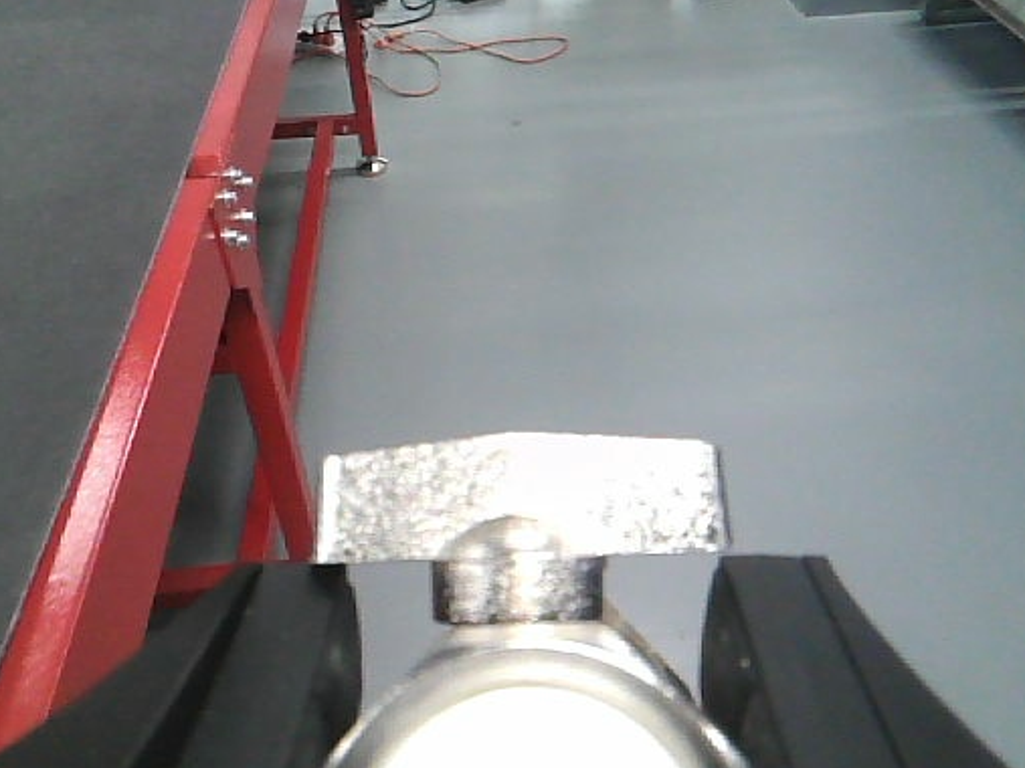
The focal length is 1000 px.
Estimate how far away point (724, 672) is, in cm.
10.6
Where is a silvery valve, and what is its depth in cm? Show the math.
Pixel: (518, 514)
Edge pixels: (319, 533), (723, 520)
Apparent size = sqrt((723 - 319)^2 + (533 - 520)^2) = 404 px
Physical size ≈ 4.4 cm
Depth = focal length * physical size / apparent size = 1000 * 4.4 / 404 = 10.9 cm
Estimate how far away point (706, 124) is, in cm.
264.1
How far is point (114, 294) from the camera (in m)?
0.741
